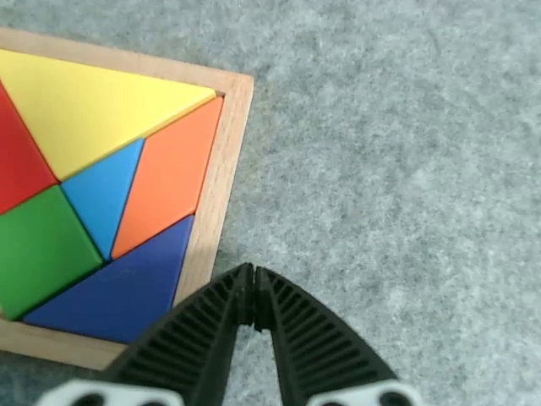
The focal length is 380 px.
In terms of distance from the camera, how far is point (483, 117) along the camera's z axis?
0.167 metres

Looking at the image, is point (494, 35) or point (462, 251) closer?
point (462, 251)

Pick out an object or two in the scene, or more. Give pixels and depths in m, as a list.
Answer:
- yellow triangle [94,110]: 0.149 m
- red triangle [17,169]: 0.141 m
- green square [37,253]: 0.134 m

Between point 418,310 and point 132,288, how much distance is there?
0.105 m

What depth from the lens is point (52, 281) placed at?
0.433 ft

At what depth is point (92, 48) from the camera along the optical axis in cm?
15.7

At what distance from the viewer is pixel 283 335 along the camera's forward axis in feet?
0.304

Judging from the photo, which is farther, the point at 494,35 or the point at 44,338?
the point at 494,35

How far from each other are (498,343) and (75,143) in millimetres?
176

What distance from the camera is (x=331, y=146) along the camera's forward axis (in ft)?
0.525

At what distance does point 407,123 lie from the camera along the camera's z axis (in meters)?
0.165

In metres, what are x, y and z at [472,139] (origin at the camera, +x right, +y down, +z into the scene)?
(0.083, -0.027, 0.164)

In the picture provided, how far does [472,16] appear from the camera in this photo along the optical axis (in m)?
0.182

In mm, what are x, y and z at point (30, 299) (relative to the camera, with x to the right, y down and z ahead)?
(-85, 33, 130)

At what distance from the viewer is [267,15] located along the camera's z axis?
177mm

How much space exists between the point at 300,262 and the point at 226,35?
0.350 ft

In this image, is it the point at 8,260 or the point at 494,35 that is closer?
the point at 8,260

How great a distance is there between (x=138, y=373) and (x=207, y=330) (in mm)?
20
